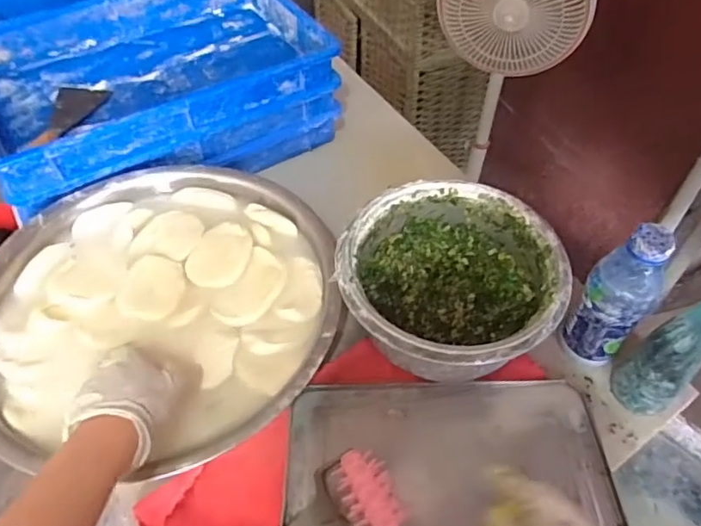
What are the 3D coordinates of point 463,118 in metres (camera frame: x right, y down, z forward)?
(0.318, -0.405, 1.485)

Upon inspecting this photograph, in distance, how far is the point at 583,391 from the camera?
0.623 meters

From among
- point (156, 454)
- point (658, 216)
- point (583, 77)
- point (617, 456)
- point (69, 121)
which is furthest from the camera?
point (583, 77)

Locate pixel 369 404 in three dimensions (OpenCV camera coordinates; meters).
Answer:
(0.023, 0.159, 0.613)

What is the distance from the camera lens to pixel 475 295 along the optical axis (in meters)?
0.645

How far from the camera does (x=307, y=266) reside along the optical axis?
2.072 feet

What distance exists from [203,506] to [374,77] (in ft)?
4.060

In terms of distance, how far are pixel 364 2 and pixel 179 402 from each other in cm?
121.2

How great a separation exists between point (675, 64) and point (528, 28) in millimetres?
377

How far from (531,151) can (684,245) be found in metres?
0.542

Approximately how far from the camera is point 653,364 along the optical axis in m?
0.536

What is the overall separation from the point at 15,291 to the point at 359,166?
58.7 cm

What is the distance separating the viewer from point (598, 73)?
1204 millimetres

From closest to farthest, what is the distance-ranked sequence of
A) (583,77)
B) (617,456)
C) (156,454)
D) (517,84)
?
(156,454) → (617,456) → (583,77) → (517,84)

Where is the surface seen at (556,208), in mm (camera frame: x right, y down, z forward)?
(563, -148, 1432)

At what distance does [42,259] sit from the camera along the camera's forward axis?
25.11 inches

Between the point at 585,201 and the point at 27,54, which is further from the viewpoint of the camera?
the point at 585,201

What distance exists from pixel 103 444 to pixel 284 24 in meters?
0.695

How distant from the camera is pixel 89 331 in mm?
586

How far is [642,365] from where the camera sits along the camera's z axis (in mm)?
554

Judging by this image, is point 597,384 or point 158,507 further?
point 597,384

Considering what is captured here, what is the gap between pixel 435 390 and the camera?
0.611m

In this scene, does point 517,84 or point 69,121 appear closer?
point 69,121
